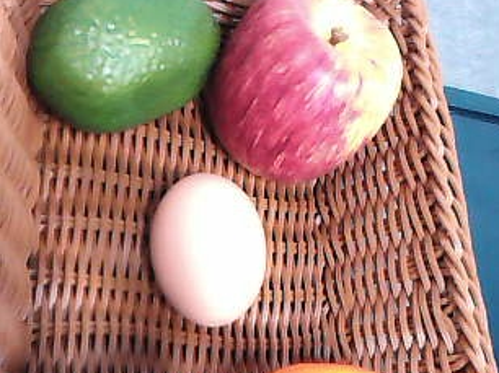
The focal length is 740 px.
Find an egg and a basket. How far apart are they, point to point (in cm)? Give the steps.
Egg: at (207, 228), depth ≈ 26.8 cm
Basket: at (51, 316), depth ≈ 27.4 cm
Offset in the image plane ≈ 6.6 cm
Depth offset = 27.4 - 26.8 = 0.6 cm
Straight-line distance = sqrt(offset in the image plane^2 + depth offset^2) = sqrt(6.6^2 + 0.6^2) = 6.6 cm
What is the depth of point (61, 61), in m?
0.261
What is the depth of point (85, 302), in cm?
28.0
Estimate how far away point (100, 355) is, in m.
0.274
